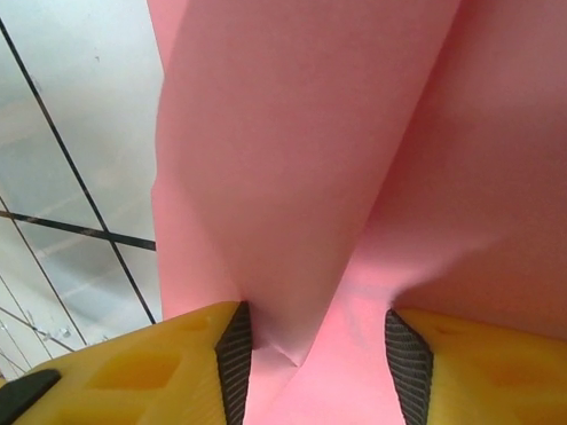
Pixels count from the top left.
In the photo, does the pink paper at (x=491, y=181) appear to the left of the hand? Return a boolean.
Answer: False
